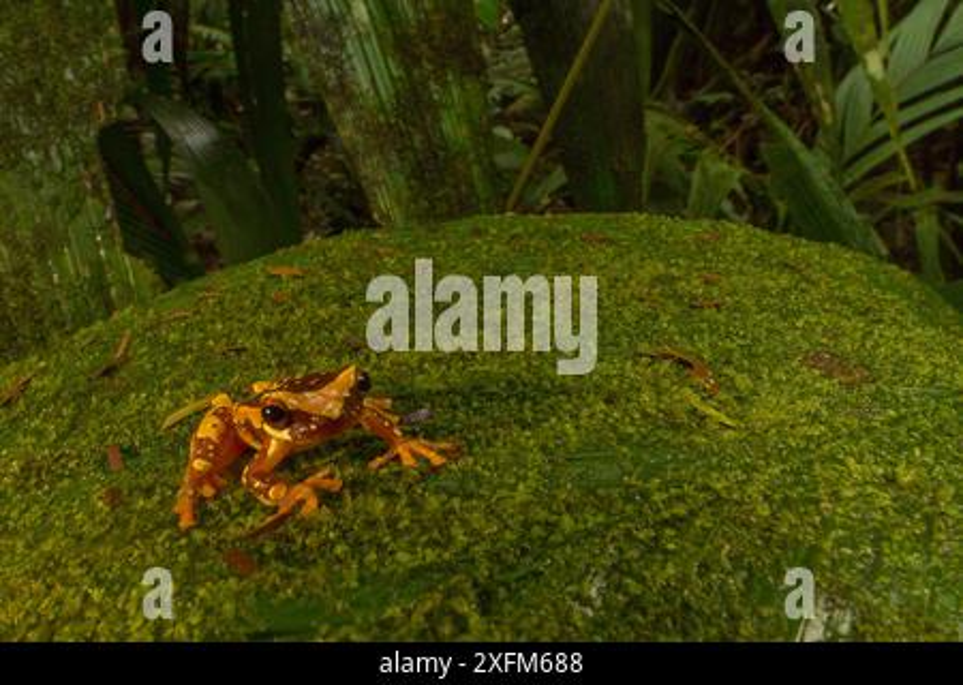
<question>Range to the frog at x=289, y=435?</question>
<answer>Around 11.1 inches.</answer>
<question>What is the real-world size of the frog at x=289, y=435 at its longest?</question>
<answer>Estimated 2.0 inches.</answer>
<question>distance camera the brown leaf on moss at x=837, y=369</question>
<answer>13.3 inches, roughly.</answer>
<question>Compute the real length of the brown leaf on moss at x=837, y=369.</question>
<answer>It comes to about 0.6 inches.</answer>
